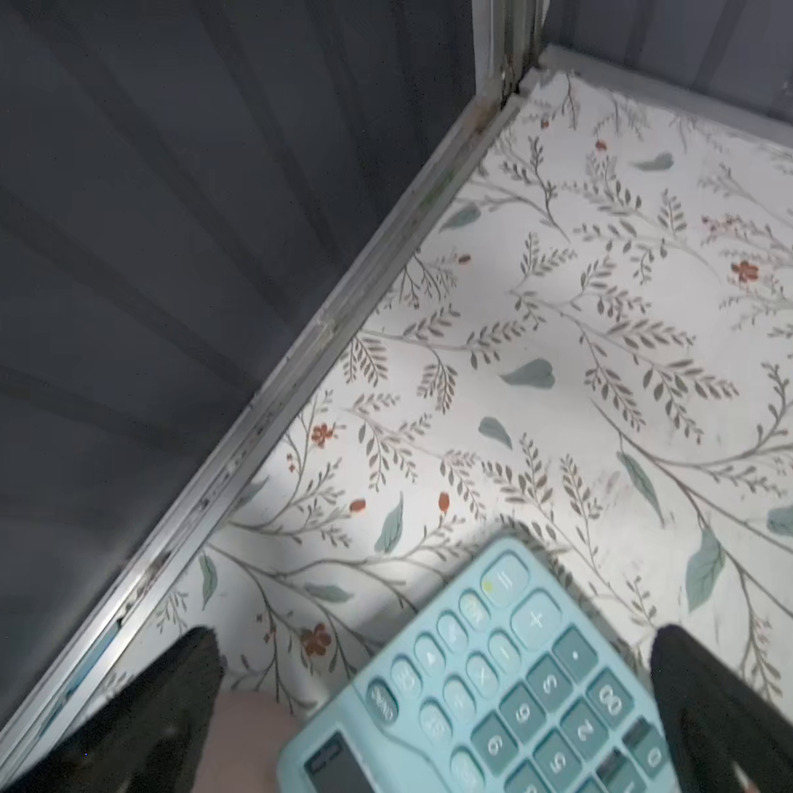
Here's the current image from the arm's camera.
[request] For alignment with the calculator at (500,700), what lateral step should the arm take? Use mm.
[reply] Right: 31 millimeters
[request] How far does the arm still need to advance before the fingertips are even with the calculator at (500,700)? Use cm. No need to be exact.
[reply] Approx. 6 centimeters
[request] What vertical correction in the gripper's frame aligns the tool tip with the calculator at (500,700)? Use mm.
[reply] Down: 119 millimeters
